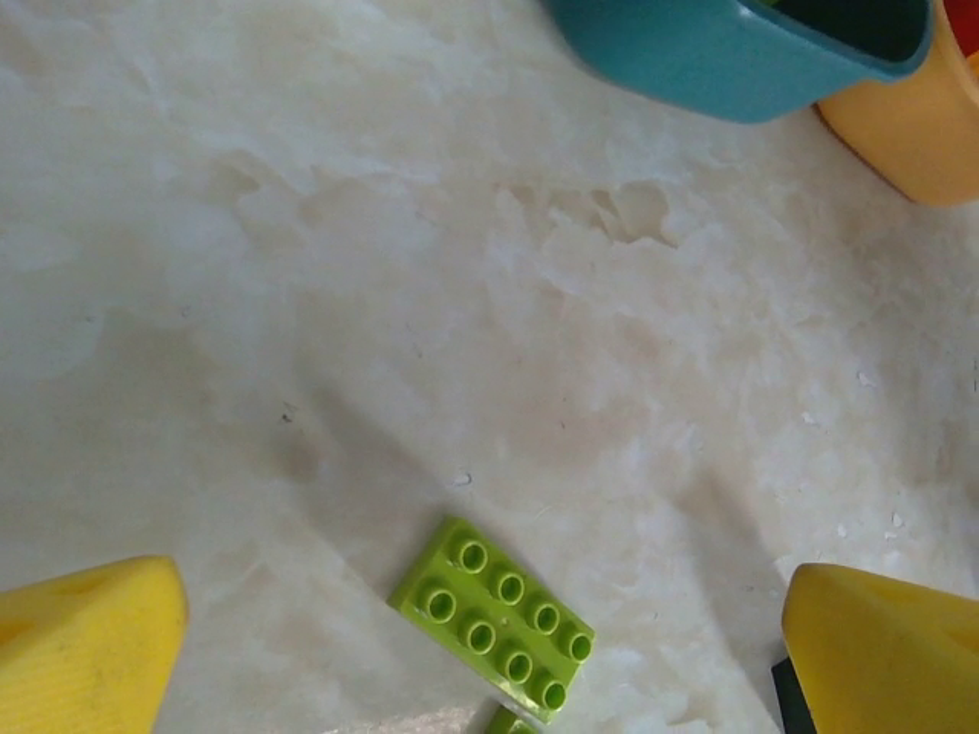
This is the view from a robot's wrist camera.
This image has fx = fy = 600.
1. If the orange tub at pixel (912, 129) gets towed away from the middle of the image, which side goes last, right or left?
Left
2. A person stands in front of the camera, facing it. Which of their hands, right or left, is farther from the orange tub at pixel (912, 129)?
Right
